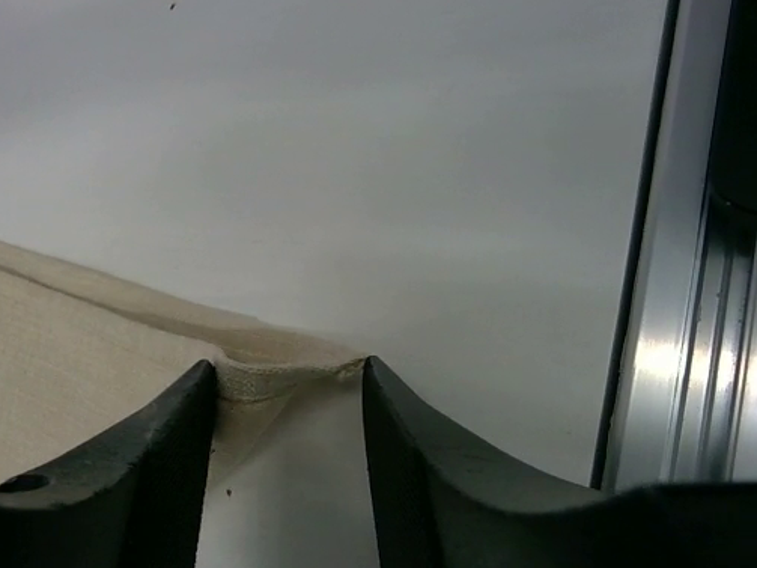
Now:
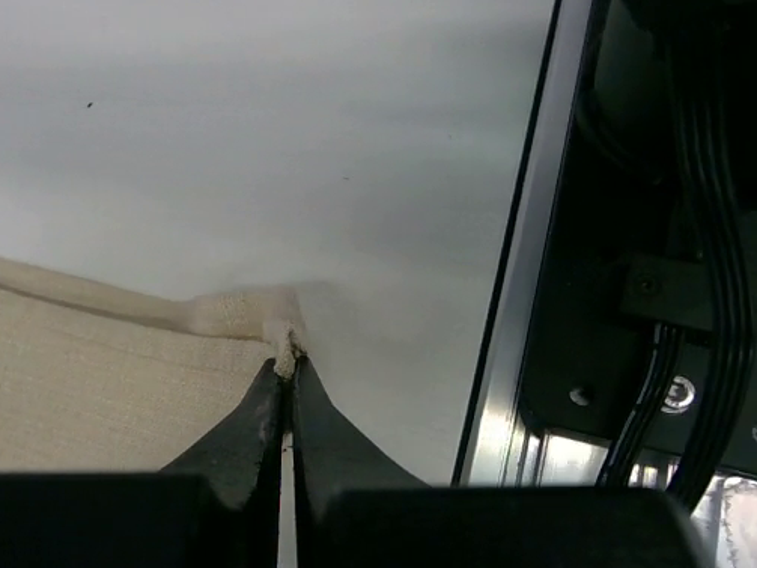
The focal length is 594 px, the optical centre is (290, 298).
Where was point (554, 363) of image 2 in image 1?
[754, 141]
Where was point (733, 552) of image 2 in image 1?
out of view
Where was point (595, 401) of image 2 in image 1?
moved
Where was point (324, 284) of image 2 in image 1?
[426, 127]
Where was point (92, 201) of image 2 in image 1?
[181, 107]
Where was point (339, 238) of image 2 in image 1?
[440, 71]
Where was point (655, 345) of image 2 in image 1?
moved
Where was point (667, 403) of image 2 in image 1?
moved
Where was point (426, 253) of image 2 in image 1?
[552, 59]
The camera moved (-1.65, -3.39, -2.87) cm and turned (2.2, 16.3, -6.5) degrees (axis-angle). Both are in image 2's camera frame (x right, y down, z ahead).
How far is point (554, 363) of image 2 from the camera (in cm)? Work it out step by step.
In image 1: (754, 141)
Lens distortion: too large to triangulate
Estimated depth ≈ 15.9 cm
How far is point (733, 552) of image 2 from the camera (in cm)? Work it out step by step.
In image 1: out of view, so can't triangulate
Estimated depth ≈ 13.9 cm
